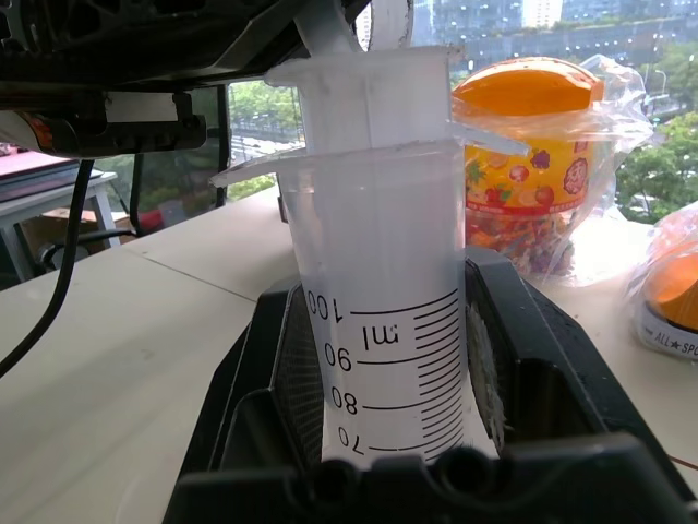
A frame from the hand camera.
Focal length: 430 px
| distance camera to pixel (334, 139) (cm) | 7.4 |
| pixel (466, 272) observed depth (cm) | 8.5 |
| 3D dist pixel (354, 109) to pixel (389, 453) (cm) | 6.6 |
